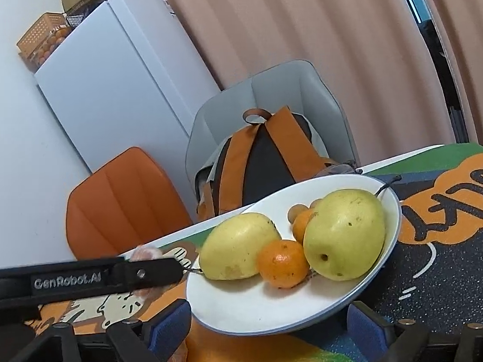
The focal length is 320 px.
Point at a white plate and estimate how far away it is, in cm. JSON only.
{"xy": [240, 308], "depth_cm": 26.8}
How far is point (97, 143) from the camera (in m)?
1.113
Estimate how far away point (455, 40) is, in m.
1.044
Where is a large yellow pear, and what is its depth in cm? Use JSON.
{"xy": [344, 232], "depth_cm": 21.8}
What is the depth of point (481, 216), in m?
0.234
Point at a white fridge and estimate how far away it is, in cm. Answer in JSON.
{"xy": [128, 79], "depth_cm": 97.0}
